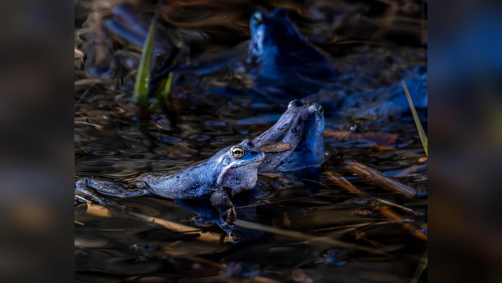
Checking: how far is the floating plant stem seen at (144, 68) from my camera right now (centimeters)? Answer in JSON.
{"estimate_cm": 26.2}
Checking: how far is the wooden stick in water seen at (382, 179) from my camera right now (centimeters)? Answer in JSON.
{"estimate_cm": 19.0}
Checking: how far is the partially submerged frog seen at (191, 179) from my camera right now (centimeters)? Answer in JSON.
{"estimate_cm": 18.1}
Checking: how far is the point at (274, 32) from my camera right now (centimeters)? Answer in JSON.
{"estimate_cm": 32.1}
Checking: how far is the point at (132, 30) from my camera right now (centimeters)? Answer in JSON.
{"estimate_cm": 35.0}
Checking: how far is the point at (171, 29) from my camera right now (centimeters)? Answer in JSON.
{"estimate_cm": 36.2}
